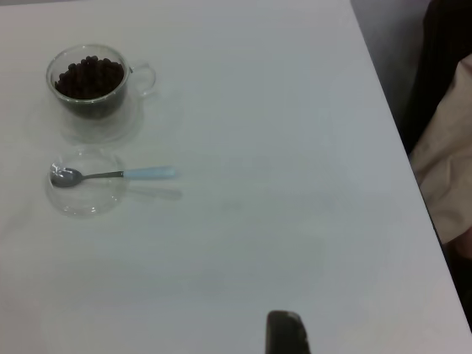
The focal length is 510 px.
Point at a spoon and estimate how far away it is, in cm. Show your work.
Location: (64, 177)
Opposite edges: (50, 177), (174, 176)
Size in pixels = √((174 - 50)² + (177 - 176)²) = 124 px
Actual size ≈ 13.5 cm
Distance = focal length × actual size / size in pixels = 510 × 13.5 / 124 = 55.5 cm
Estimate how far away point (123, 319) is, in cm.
48.3
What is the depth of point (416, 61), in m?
0.97
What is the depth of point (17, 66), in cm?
66.1
